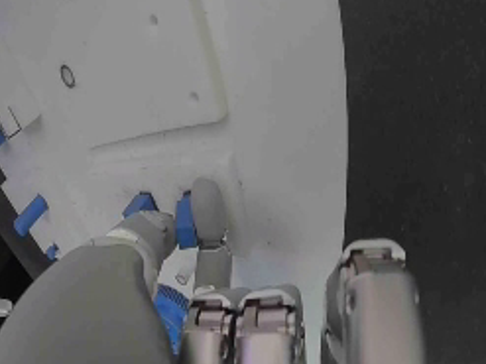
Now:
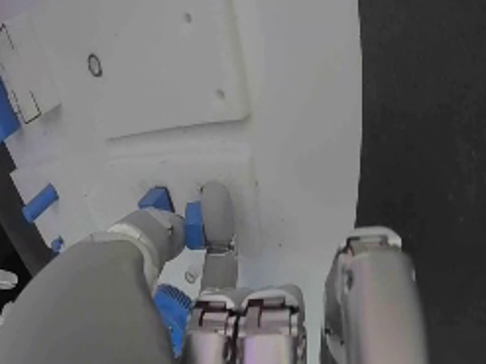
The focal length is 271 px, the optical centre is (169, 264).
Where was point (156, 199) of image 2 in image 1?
[142, 204]
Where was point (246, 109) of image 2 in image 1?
[224, 109]
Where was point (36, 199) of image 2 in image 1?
[28, 210]
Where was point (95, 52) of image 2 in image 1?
[66, 62]
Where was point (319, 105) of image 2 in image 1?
[300, 98]
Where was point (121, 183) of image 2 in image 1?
[106, 191]
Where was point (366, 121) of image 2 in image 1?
[352, 110]
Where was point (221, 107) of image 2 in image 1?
[197, 109]
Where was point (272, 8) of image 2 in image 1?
out of view
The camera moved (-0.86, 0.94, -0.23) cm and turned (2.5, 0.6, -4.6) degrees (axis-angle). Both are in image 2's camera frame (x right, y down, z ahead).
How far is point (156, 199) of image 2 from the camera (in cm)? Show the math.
In image 1: (142, 204)
Lens distortion: too large to triangulate
Depth ≈ 15.8 cm
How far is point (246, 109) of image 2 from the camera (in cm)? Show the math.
In image 1: (224, 109)
Lens distortion: too large to triangulate
Depth ≈ 10.9 cm
